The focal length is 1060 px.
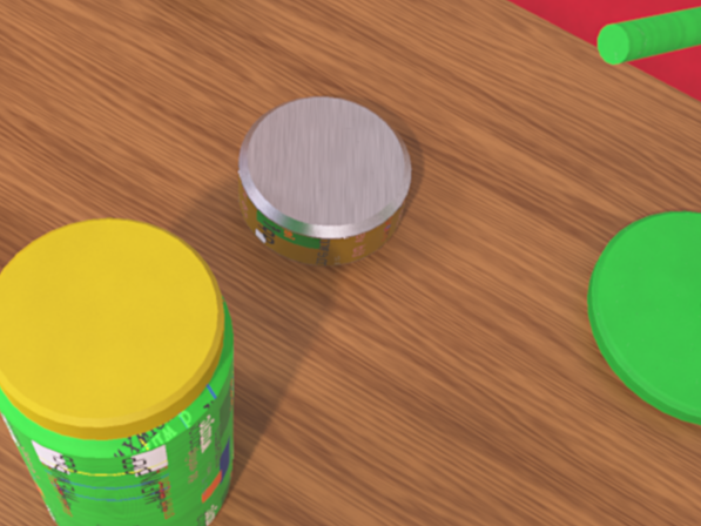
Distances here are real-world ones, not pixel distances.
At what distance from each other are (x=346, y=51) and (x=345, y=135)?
0.305ft

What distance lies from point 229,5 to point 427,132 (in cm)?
13.8

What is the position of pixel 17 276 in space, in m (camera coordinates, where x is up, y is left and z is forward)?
(-0.004, 0.106, 0.341)

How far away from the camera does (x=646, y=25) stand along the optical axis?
8.59 inches

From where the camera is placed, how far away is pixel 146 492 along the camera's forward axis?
0.371 m

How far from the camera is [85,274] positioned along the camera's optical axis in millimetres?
344

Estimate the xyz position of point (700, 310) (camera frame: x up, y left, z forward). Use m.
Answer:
(-0.024, -0.174, 0.520)

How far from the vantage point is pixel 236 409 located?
48.5 centimetres

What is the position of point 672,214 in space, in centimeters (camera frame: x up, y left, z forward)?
(2.6, -16.8, 54.8)

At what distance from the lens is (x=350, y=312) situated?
0.516m

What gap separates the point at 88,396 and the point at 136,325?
27 millimetres

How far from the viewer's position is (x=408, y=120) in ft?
1.899

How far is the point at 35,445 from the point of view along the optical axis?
340 millimetres

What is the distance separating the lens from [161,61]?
582 mm

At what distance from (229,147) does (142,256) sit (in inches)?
8.54

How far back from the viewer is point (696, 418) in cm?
49.5
